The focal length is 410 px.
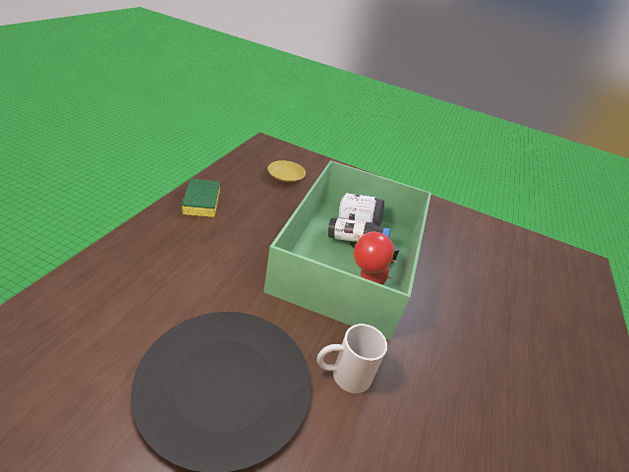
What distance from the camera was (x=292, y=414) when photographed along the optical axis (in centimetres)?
61.2

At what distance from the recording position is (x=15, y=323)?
664 millimetres

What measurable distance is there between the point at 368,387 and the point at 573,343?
47.8 centimetres

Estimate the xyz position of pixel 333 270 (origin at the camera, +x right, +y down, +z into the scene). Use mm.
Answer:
(34, 61, 718)

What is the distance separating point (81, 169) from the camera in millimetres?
2567

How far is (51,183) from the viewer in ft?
7.91

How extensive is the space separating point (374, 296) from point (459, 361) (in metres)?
0.21

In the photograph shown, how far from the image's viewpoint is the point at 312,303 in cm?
78.1

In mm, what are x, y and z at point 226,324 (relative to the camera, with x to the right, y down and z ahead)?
(-155, 155, 720)

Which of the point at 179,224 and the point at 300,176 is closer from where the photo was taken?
the point at 179,224

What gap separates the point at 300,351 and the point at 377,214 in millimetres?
368

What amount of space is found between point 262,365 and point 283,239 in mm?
239

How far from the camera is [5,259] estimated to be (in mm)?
1918

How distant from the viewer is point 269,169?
1143 mm

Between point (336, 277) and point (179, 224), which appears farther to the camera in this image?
point (179, 224)

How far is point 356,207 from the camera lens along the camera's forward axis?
3.040ft

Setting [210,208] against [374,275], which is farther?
[210,208]

